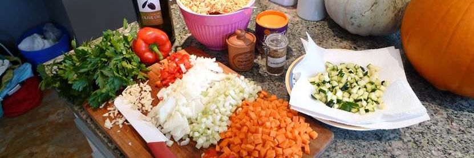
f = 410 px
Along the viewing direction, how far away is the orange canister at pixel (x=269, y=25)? Maybe 889 mm.
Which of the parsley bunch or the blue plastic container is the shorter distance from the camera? It's the parsley bunch.
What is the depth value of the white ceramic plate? It's about 816 mm away.
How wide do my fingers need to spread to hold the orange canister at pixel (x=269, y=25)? Around 73 mm, I'd say.
